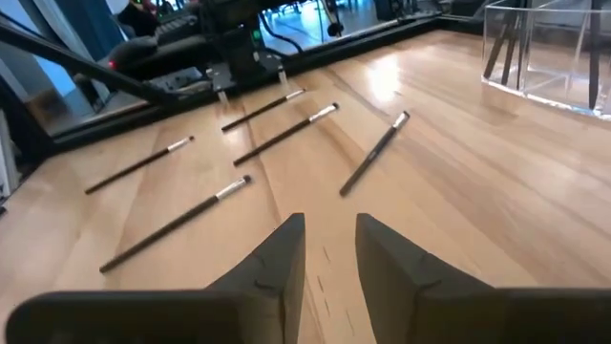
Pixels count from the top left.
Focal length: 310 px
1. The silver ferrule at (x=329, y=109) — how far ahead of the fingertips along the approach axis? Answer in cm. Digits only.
29.1
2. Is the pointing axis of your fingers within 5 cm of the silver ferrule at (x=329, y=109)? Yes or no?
Yes.
